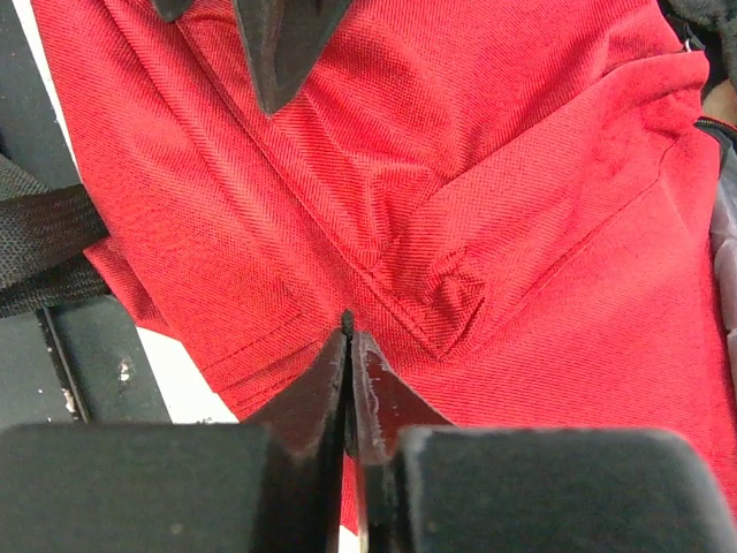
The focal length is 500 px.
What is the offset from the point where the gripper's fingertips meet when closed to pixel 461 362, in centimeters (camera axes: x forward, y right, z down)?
(4.3, 4.1, 1.3)

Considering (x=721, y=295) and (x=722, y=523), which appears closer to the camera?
(x=722, y=523)

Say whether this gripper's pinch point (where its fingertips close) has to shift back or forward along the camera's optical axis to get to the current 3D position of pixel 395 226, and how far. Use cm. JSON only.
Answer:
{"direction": "forward", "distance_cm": 5.1}

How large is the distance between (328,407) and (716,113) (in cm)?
39.2

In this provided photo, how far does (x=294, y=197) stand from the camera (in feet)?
0.642

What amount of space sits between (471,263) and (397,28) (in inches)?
3.83

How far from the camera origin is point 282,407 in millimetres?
87

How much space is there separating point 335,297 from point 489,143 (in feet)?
0.314

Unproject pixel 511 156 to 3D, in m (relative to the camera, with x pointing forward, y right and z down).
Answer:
(0.207, 0.059, -0.050)

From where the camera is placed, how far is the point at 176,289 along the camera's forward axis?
0.654ft

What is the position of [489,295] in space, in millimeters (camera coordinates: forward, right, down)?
(194, 47, 7)

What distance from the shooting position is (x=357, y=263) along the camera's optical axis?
0.194 m

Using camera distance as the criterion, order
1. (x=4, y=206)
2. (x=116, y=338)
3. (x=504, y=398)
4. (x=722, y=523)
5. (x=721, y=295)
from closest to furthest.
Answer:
(x=722, y=523) → (x=4, y=206) → (x=504, y=398) → (x=116, y=338) → (x=721, y=295)

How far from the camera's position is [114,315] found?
227mm

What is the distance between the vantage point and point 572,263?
8.63 inches

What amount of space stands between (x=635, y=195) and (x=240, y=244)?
0.617 feet

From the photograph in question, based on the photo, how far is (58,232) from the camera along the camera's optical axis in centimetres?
17.2

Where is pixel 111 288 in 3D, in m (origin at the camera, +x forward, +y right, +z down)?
(0.202, -0.107, 0.005)

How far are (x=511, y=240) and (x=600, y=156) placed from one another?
7.5cm

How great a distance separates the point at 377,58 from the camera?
0.194m

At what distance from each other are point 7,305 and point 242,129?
0.361 ft

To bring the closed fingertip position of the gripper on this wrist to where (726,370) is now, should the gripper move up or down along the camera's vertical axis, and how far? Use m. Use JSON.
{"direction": "down", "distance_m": 0.033}

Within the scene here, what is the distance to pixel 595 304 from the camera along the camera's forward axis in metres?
0.216

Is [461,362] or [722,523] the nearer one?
[722,523]

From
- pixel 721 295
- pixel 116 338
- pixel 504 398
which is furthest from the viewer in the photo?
pixel 721 295

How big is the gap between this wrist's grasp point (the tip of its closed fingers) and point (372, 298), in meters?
0.047

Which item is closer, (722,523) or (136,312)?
(722,523)
